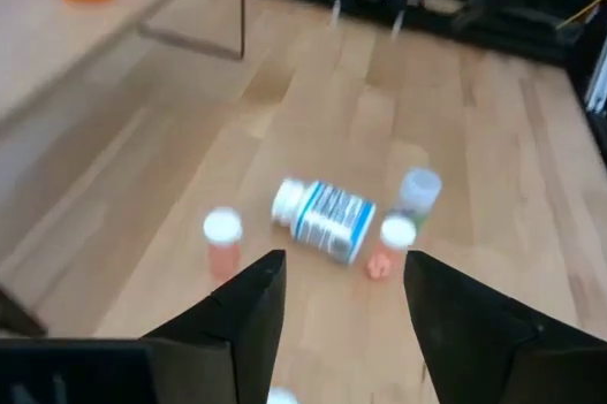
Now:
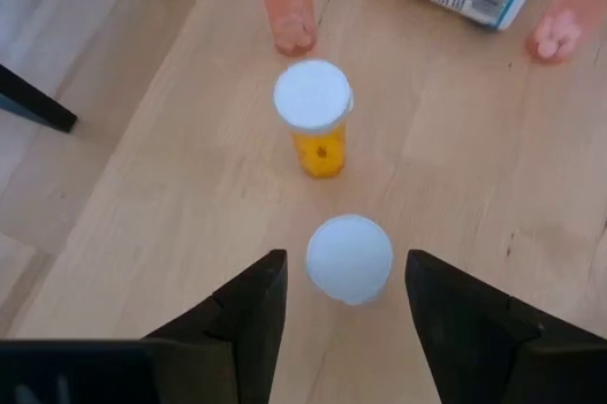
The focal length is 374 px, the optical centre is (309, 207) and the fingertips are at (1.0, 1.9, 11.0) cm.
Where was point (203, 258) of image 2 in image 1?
out of view
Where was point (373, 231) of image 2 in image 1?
[288, 400]
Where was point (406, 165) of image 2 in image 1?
[302, 354]
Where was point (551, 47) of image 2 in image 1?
[377, 272]
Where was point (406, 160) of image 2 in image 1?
[301, 351]
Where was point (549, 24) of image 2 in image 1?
[374, 260]
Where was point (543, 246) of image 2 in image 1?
[390, 399]
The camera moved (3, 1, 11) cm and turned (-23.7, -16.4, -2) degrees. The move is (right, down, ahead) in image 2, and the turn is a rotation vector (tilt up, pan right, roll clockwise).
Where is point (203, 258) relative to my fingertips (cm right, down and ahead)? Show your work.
Same point in image 1: out of view, so can't triangulate
Depth ≈ 17.6 cm
Right of the camera = (x − centre x) × depth ÷ focal length = (203 − 309) × 17.6 ÷ 374 = -5.0 cm
Down from the camera = (y − centre y) × depth ÷ focal length = (258 − 207) × 17.6 ÷ 374 = 2.4 cm
Offset = (right, down, depth) − fingertips = (-5.0, 2.4, 17.6) − (1.0, 1.9, 11.0) = (-6.0, 0.5, 6.6) cm
Between the fingers? no
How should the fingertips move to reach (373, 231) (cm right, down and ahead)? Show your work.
Same point in image 1: (288, 400)
Lens distortion: small, but the point shifts too little to triangulate reliably
Depth ≈ 11.2 cm
Right of the camera = (x − centre x) × depth ÷ focal length = (373 − 309) × 11.2 ÷ 374 = 1.9 cm
Down from the camera = (y − centre y) × depth ÷ focal length = (231 − 207) × 11.2 ÷ 374 = 0.7 cm
Offset = (right, down, depth) − fingertips = (1.9, 0.7, 11.2) − (1.0, 1.9, 11.0) = (0.9, -1.2, 0.2) cm
Between the fingers? maybe
